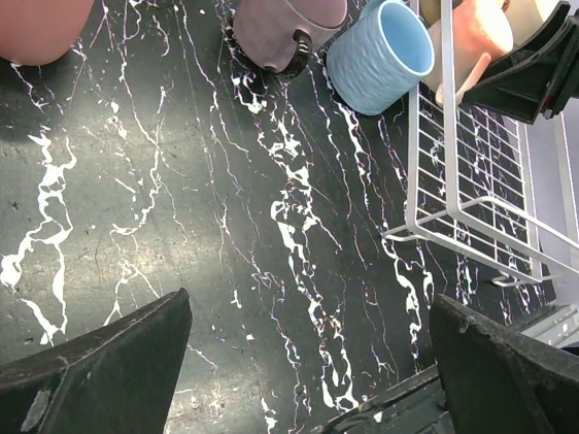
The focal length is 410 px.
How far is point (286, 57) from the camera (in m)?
0.391
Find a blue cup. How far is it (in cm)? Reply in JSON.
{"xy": [383, 56], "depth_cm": 42.2}
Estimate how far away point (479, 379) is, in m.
0.103
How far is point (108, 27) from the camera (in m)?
0.333
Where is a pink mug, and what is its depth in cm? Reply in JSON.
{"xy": [277, 33], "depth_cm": 37.0}
